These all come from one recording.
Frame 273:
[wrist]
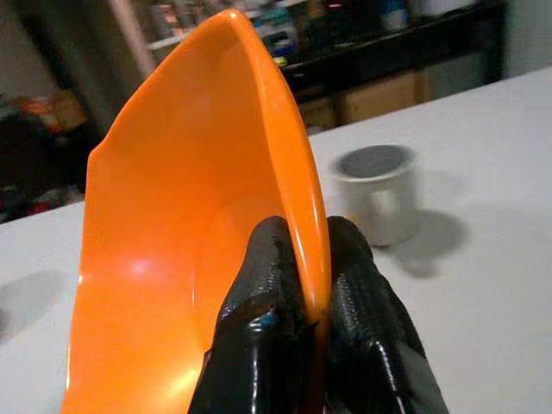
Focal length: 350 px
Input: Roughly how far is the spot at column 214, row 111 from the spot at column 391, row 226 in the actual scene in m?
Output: 0.242
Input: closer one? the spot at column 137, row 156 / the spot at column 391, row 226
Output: spot at column 137, row 156
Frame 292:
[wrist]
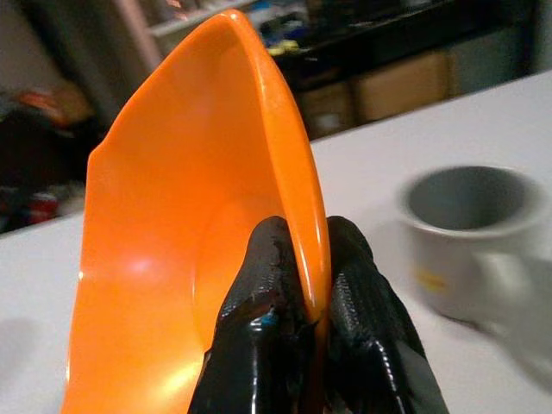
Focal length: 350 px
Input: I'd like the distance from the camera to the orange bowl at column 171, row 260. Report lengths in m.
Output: 0.200
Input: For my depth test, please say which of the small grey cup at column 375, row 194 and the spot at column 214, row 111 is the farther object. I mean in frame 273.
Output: small grey cup at column 375, row 194
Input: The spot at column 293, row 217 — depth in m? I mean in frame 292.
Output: 0.069
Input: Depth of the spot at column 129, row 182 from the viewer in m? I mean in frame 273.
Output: 0.199
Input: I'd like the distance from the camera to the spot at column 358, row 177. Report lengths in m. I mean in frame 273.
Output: 0.359
